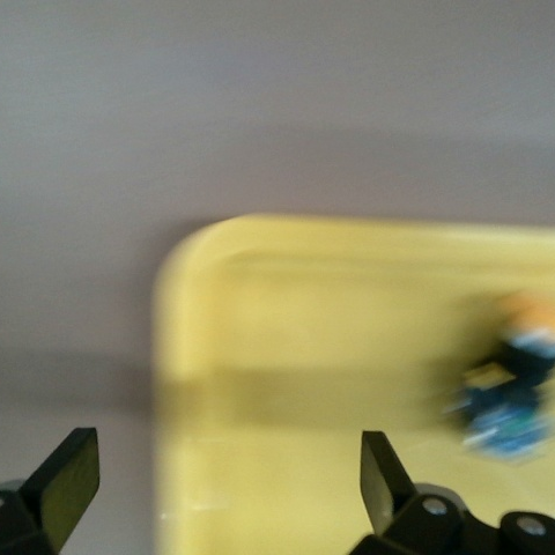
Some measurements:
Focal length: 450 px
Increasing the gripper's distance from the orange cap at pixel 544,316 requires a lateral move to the left.
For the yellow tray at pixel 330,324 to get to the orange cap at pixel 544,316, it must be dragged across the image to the right.
